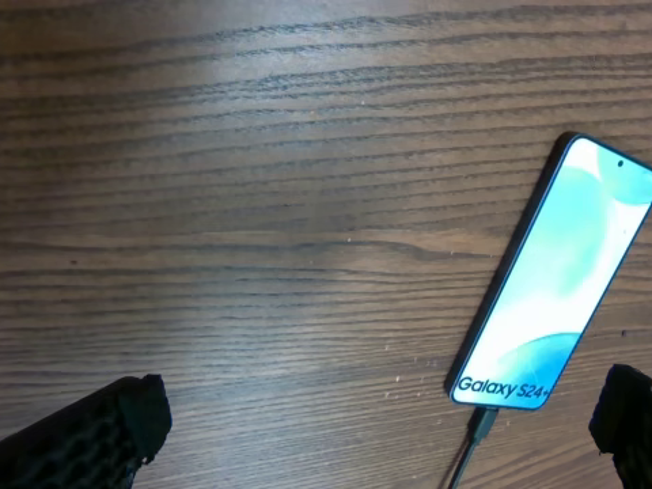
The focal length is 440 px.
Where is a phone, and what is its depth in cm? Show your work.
Location: (599, 188)
Edge pixels: (489, 405), (616, 151)
Span in pixels = sqrt((616 - 489)**2 + (405 - 151)**2) = 284 px
True span ~ 15.6 cm
Distance = focal length * true span / span in pixels = 440 * 15.6 / 284 = 24.2 cm
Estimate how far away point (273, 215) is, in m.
0.18
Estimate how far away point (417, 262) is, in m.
0.21
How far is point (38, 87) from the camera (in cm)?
14.0
